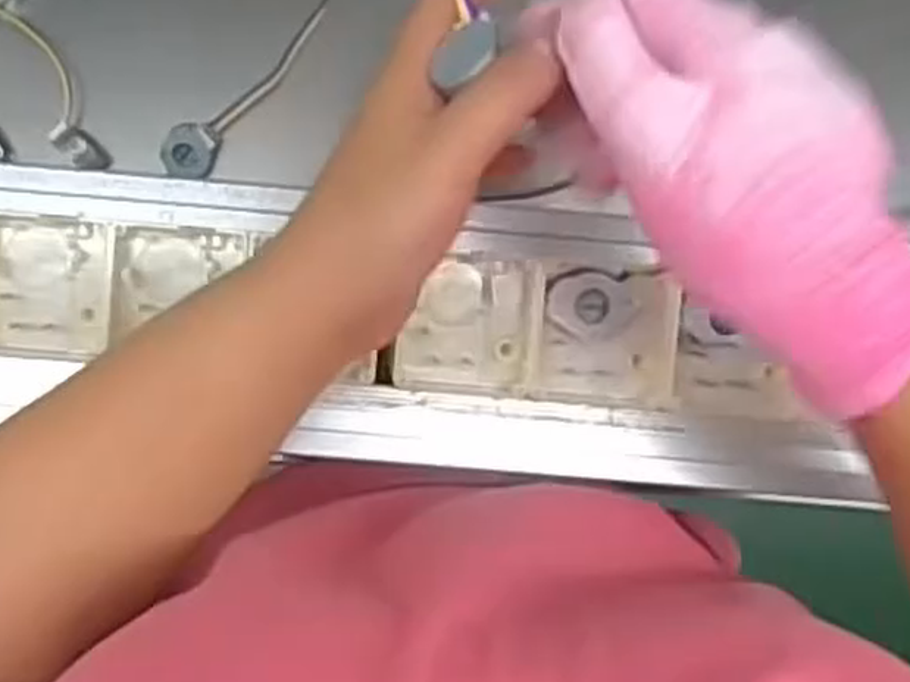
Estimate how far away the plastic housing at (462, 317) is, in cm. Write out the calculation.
Endpoints: (390, 348), (528, 348)
Actual size ≈ 5.2 cm
Size in pixels = 528 − 390 = 138 px
Focal length ≈ 1070 px
Distance = focal length × actual size ÷ size in pixels = 1070 × 5.2 ÷ 138 = 40.3 cm
